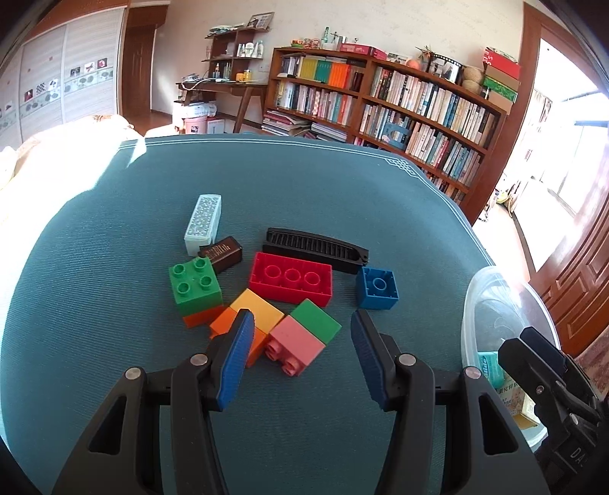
Camera-wise, the small brown box at x=221, y=253 or the bookcase at x=399, y=103, which is closer? Answer in a sentence.
The small brown box is closer to the camera.
Camera-wise, the red brick at x=291, y=278 or the pink-green brick at x=302, y=335, which is closer? Answer in a sentence.
The pink-green brick is closer to the camera.
Camera-wise, the point at x=267, y=170 or the bowl at x=495, y=304, which is closer? Answer in a sentence.
The bowl at x=495, y=304 is closer to the camera.
Camera-wise, the blue brick at x=377, y=288 or the green-on-orange brick at x=195, y=288, which is closer? Answer in a sentence.
The green-on-orange brick is closer to the camera.
Camera-wise, the black comb at x=316, y=248 or the point at x=152, y=129, which is closer? Answer in a sentence.
The black comb at x=316, y=248 is closer to the camera.
Looking at this photo, what's the depth of the white box at x=203, y=223? Report lengths in inches. Tell me briefly.
Around 7.7 inches.
At what distance from the camera does the point at x=269, y=99 appear? Report lengths in inches. Answer in a sentence.
The depth is 60.2 inches.
Between the point at x=397, y=231 and the point at x=222, y=384, what's closest to the camera? Tell me briefly.
The point at x=222, y=384, by the look of it.
